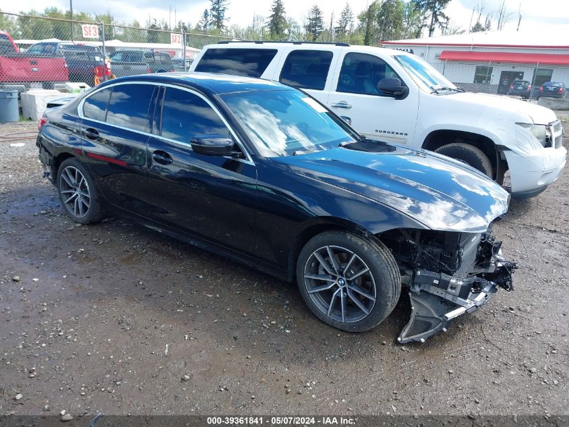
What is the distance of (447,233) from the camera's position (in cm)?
301

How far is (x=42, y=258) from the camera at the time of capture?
425 centimetres

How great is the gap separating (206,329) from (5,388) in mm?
1268

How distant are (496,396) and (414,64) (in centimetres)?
525

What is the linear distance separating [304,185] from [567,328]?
2.33 metres

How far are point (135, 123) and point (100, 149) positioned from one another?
1.76 feet

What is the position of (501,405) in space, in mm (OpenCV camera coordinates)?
(1288, 1142, 2624)

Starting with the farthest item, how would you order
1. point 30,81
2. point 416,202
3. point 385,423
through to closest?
1. point 30,81
2. point 416,202
3. point 385,423

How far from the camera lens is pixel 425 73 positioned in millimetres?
6662

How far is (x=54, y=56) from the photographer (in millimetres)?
17009

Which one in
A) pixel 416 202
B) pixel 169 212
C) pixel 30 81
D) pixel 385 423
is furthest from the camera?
pixel 30 81

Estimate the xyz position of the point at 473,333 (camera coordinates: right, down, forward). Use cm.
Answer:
(142, 90, 332)

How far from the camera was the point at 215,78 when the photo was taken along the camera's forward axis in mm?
4277

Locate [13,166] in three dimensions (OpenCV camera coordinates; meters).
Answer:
(-4.53, -0.79, 7.38)

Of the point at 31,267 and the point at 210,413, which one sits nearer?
the point at 210,413

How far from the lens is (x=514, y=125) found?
5541 millimetres

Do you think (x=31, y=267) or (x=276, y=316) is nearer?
(x=276, y=316)

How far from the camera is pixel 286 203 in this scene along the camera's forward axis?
3.28m

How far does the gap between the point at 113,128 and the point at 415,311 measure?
3308 millimetres

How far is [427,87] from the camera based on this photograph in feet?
20.5

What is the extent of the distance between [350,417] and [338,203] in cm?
135

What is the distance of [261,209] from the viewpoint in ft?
11.2

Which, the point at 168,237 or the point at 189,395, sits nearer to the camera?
the point at 189,395
